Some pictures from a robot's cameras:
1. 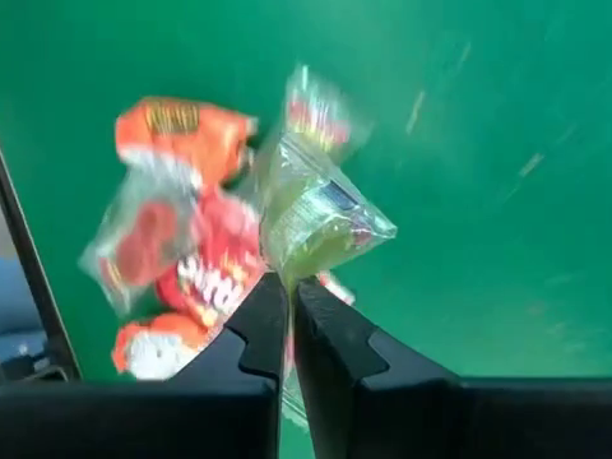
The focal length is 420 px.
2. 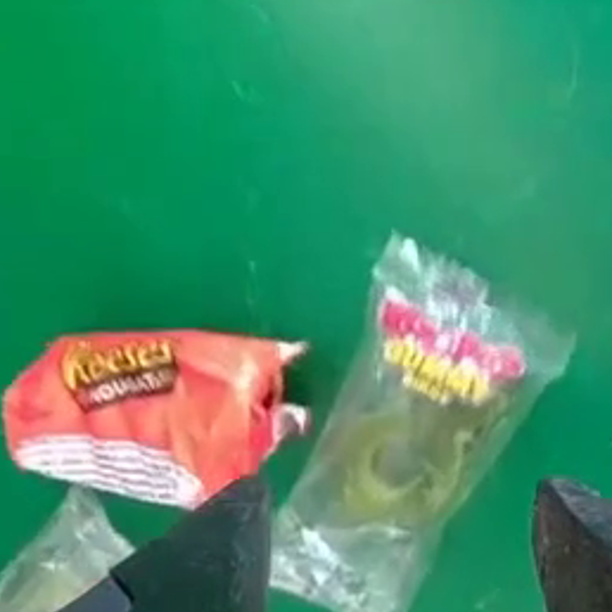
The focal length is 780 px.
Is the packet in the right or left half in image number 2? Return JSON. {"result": "right"}
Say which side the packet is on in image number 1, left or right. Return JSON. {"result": "left"}
